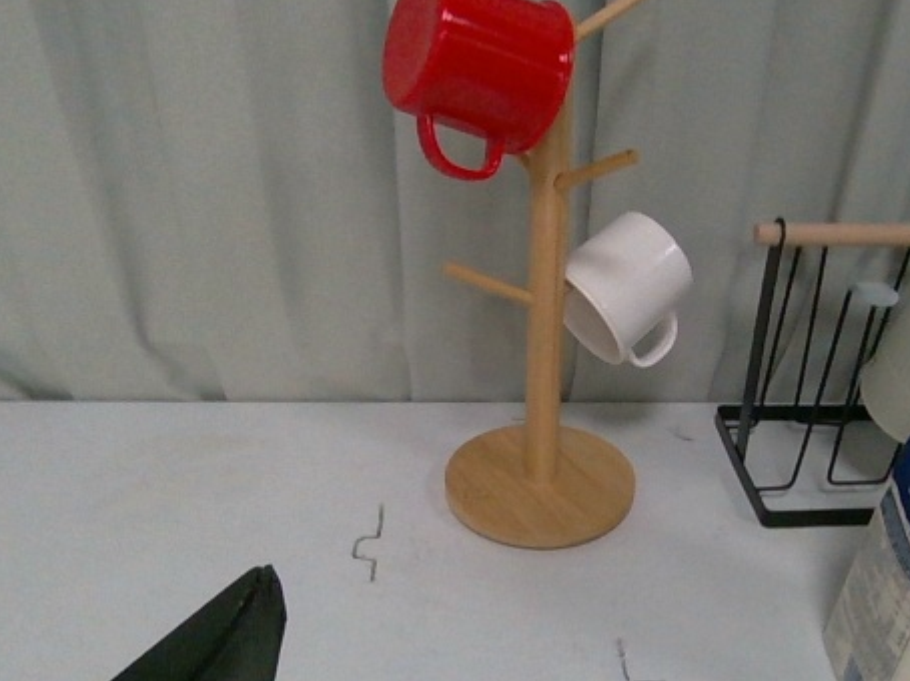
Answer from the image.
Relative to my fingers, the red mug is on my left.
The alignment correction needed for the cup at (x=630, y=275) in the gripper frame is 0.055 metres to the right and 0.097 metres down.
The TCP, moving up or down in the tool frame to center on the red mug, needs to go 0.028 metres up.
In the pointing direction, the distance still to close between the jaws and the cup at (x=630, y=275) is 0.362 metres.
